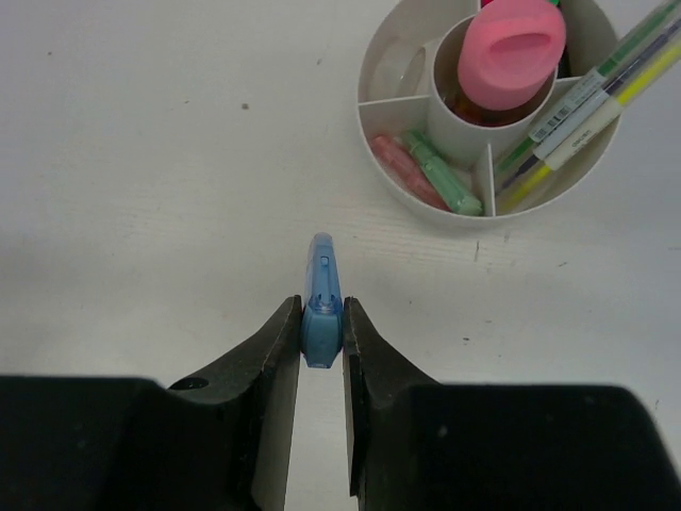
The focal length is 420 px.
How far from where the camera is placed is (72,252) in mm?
389

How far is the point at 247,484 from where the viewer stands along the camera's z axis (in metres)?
0.067

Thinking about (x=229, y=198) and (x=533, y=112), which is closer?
(x=533, y=112)

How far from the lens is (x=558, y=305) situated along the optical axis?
317mm

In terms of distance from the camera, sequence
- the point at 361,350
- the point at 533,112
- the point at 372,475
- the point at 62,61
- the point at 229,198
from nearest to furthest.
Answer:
the point at 372,475
the point at 361,350
the point at 533,112
the point at 229,198
the point at 62,61

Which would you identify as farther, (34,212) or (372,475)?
(34,212)

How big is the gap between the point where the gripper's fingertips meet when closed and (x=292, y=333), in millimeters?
37

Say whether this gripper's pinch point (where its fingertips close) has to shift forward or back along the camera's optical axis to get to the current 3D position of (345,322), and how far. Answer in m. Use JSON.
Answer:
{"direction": "back", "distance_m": 0.029}

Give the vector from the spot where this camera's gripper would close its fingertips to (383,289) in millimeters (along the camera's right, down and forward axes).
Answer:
(41, 5, 190)

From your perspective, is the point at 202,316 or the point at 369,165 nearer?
the point at 369,165

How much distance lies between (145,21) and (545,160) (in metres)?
0.364

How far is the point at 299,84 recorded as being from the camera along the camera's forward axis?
13.84 inches

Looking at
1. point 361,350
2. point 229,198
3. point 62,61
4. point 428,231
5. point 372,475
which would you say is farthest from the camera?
point 62,61

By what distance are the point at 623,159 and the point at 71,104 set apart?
47.8 cm

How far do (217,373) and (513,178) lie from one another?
0.809 ft

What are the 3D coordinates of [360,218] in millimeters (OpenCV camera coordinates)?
(16, -35, 343)

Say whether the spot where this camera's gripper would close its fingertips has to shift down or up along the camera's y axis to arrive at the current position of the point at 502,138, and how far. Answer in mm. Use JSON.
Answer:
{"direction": "up", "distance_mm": 83}

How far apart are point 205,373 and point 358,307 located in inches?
2.43

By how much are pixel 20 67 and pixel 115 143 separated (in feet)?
0.424

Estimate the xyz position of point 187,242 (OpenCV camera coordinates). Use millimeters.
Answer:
(-136, -17, 369)

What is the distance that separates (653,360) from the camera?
30.5 centimetres

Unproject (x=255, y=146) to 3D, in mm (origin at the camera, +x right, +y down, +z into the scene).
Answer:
(-73, -99, 358)

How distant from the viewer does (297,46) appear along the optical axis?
352mm

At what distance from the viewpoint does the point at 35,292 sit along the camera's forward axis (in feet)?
1.297

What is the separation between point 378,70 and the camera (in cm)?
26.4

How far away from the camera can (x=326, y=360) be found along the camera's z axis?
13.4 centimetres

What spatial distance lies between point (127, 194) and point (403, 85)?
267 mm
